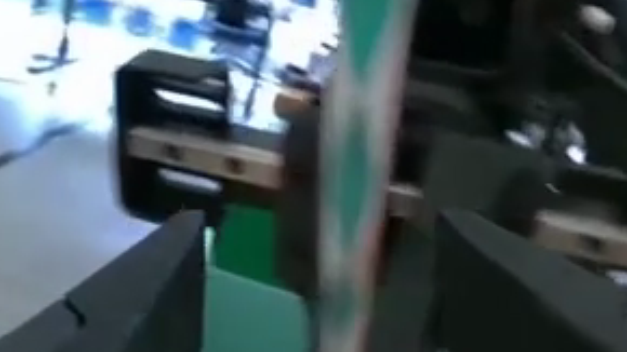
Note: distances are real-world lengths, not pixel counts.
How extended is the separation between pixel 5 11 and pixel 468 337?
5.148 metres

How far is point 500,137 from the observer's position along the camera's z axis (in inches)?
7.80

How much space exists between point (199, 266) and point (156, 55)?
120 mm

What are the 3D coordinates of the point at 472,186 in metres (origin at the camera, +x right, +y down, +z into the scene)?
(0.038, 0.002, 0.175)

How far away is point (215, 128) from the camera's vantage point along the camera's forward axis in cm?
21.7

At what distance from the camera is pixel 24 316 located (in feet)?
6.883

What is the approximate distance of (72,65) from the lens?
14.722 ft

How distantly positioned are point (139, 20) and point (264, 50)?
87.3 centimetres

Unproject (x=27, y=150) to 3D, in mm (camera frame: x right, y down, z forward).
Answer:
(-1371, -123, 3248)

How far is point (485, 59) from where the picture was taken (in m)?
0.203

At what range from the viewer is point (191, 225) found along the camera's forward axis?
0.100m

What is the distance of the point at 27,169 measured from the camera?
304.6 centimetres

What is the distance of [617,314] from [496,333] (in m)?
0.017

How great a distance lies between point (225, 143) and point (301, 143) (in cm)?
3.4

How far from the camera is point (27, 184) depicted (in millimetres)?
2912

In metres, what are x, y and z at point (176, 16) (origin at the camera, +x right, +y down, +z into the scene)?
(-0.921, -1.070, 4.565)

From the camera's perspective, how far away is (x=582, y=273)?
0.086 meters

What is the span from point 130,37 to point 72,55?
409 mm
